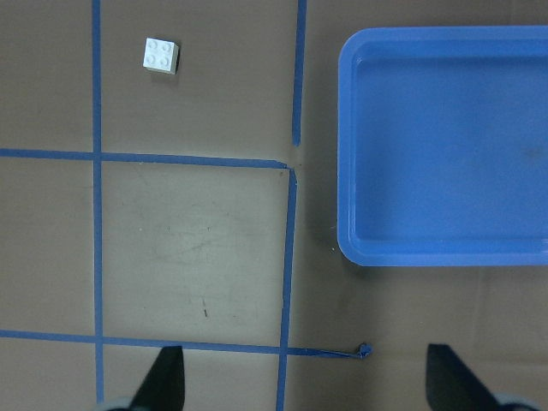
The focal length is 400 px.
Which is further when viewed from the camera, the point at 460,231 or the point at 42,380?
the point at 42,380

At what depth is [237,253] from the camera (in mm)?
499

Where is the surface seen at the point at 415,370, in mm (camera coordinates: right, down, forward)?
(177, 218, 524)

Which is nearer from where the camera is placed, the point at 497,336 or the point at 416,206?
the point at 416,206

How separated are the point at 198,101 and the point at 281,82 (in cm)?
9.9

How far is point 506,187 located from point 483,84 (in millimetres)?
124

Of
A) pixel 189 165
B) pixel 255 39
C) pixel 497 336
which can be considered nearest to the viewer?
pixel 255 39

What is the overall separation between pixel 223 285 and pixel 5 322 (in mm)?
296

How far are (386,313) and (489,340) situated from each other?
13.9cm

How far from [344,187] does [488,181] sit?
178 mm

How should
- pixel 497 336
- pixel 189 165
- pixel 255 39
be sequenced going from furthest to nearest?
pixel 497 336, pixel 189 165, pixel 255 39

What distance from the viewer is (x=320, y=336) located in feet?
1.689

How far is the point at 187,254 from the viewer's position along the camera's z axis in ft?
1.642

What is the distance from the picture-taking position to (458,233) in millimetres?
486

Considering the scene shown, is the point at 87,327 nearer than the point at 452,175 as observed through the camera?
No

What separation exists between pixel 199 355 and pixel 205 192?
216 mm

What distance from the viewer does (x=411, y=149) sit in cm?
47.0

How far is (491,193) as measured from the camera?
47.8 centimetres

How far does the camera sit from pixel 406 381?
52.5 cm

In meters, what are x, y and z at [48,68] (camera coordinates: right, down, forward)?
(-0.269, -0.157, 0.462)

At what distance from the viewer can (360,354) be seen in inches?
20.21

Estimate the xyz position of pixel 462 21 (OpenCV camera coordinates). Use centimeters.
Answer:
(20.2, -20.3, 44.3)

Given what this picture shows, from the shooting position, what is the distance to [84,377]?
535 mm
